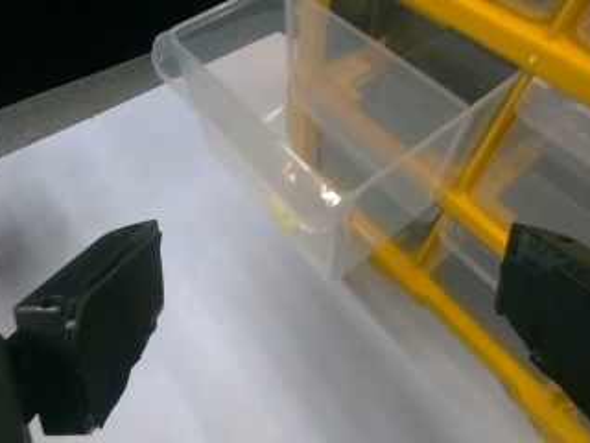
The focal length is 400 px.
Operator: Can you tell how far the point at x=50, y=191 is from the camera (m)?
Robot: 0.375
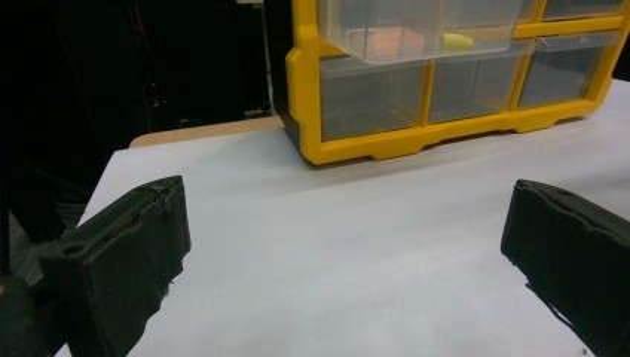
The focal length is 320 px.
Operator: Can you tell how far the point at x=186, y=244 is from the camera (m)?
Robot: 0.085
